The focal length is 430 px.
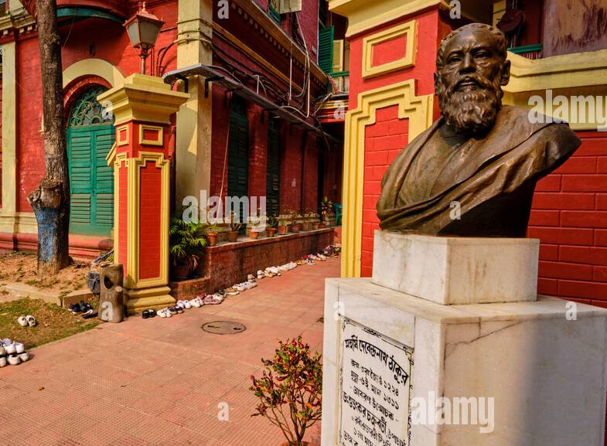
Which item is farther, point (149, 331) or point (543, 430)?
point (149, 331)

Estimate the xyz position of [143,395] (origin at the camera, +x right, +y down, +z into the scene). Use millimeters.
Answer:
(-1519, 1639, 3830)

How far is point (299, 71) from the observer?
15383 mm

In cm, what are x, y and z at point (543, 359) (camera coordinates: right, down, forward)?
(95, 56, 194)

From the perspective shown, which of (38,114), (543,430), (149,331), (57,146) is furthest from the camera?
(38,114)

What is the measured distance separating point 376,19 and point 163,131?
4.26 meters

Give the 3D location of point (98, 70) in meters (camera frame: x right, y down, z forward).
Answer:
(-4.80, -3.56, 9.64)

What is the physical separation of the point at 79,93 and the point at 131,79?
4.47 meters

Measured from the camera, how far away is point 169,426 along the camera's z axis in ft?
10.9

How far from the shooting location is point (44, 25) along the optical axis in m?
7.70

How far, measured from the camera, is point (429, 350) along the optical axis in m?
1.76

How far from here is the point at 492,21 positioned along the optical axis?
14.8ft

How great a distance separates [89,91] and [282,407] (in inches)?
364

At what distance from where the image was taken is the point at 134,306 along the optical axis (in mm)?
6583

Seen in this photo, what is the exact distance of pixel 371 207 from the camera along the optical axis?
4.00 m

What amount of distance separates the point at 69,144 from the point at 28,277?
365cm

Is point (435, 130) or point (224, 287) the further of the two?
point (224, 287)

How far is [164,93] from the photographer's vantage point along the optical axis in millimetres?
6926

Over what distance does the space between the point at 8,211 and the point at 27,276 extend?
3.85 metres

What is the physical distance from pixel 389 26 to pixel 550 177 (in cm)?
177

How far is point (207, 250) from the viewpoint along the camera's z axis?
8.02 metres

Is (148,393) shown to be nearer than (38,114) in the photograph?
Yes

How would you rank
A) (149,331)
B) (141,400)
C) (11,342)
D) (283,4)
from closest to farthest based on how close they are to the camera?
(141,400) < (11,342) < (149,331) < (283,4)
